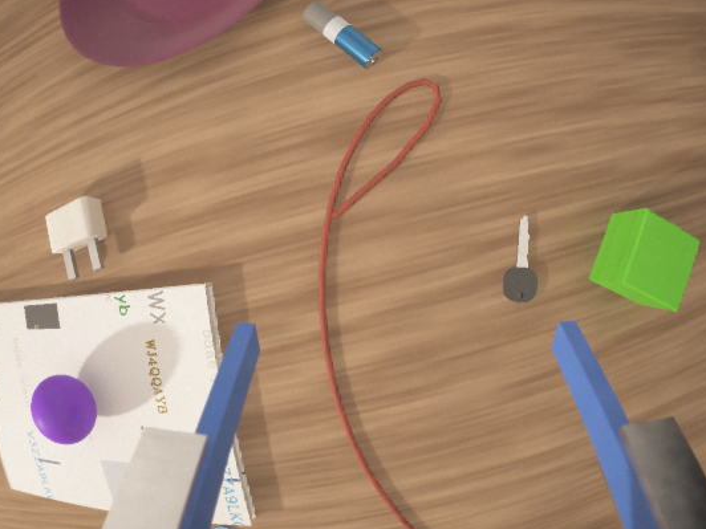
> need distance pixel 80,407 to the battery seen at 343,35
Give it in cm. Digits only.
25.4
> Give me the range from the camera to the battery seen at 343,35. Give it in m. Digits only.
0.215
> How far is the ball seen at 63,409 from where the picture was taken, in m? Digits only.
0.201
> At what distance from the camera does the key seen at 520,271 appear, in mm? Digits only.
221
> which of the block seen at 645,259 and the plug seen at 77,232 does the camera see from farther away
plug
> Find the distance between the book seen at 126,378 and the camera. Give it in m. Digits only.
0.234
